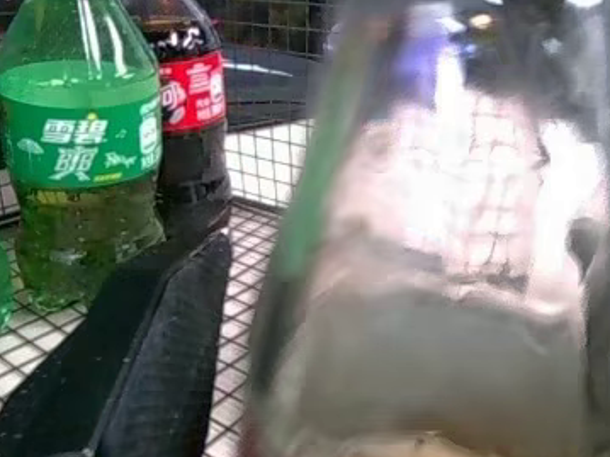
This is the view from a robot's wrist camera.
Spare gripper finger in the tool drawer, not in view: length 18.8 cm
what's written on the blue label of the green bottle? The label is green, and reads 雪碧 爽.
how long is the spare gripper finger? The spare gripper finger is 18.8 cm long.
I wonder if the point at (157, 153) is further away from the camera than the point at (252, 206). no
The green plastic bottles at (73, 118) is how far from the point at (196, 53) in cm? 8.6 cm
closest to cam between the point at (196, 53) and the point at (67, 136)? the point at (67, 136)
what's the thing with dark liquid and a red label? a bottle of cola
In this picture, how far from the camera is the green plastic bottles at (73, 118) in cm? 25.4 cm
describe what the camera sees Soda bottles stand in a black wire basket, with a dark gripper finger at the lower left and a blurry clear object close up on the right.
